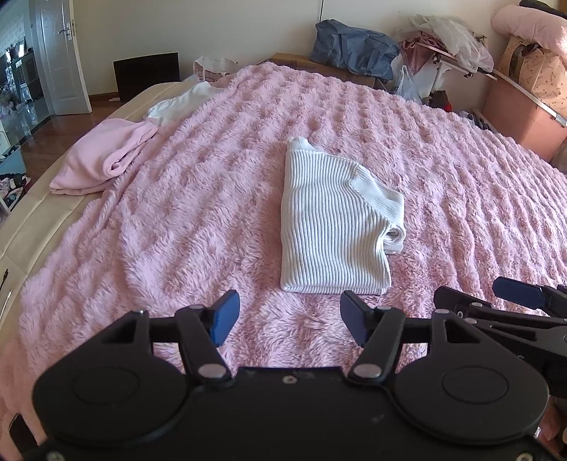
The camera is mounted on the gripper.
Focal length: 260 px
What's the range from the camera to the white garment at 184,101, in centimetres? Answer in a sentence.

From the viewpoint of this photo, the white garment at 184,101 is 76.1 centimeters away.

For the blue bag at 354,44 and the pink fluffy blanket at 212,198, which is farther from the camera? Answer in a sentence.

Of the blue bag at 354,44 and the pink fluffy blanket at 212,198, the one farther from the camera is the blue bag.

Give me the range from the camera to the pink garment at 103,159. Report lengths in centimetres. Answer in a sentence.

Seen from the camera, the pink garment at 103,159 lies at a depth of 47.6 centimeters.

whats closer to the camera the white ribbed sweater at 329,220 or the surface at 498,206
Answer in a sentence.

Depth-wise, of the white ribbed sweater at 329,220 and the surface at 498,206, the nearer is the white ribbed sweater at 329,220.

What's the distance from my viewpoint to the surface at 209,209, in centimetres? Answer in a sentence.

The z-distance from the camera to the surface at 209,209 is 42.3 centimeters.

